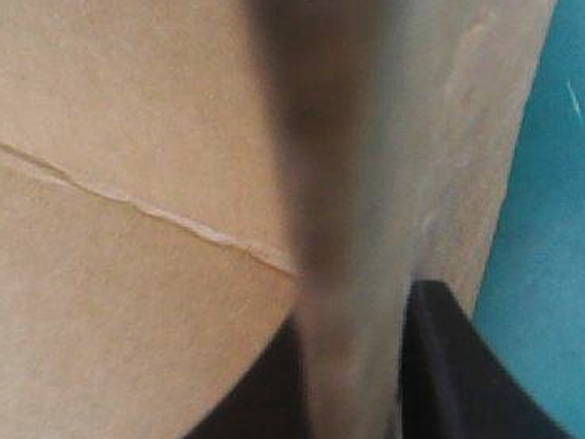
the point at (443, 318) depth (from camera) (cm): 10.6
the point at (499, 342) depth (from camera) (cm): 21.1
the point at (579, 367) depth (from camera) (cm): 20.4
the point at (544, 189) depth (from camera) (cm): 19.5
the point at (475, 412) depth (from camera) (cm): 8.4
